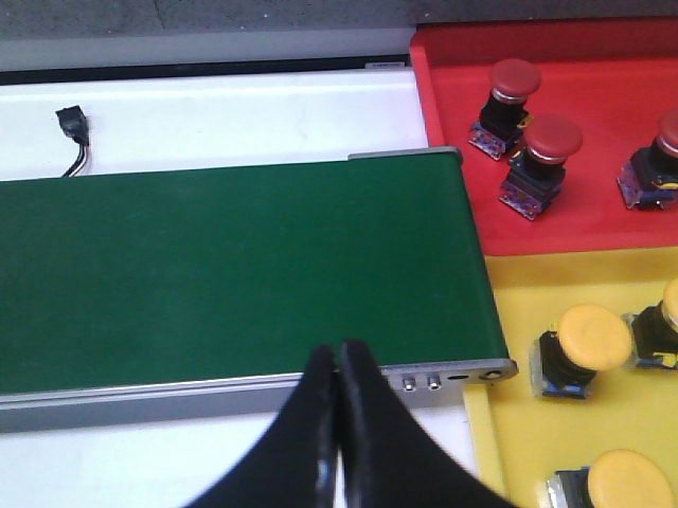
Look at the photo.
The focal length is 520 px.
how far away is pixel <315, 303> from the camera in this shot
Use centimetres.

30.4 centimetres

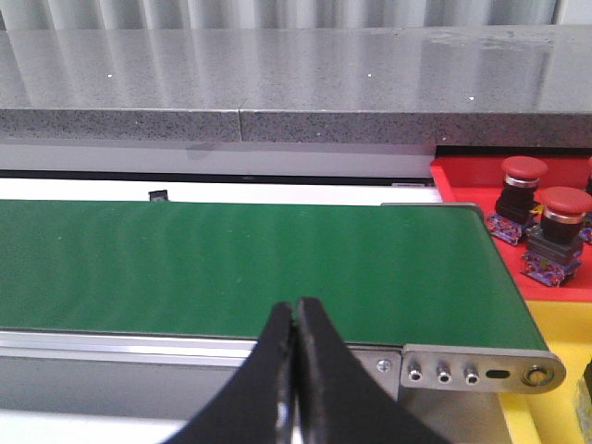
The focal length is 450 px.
how far away is pixel <394, 246> from the camera in this shot
Use centimetres.

32.1 centimetres

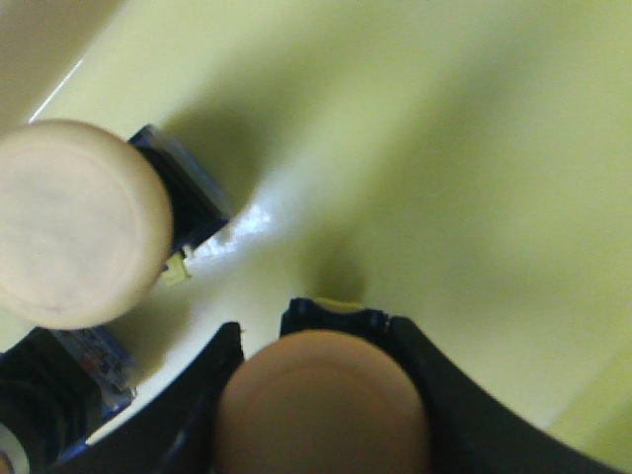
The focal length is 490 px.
how far away is pixel <275, 284> from the camera in this shot
Use centimetres.

16.7 centimetres

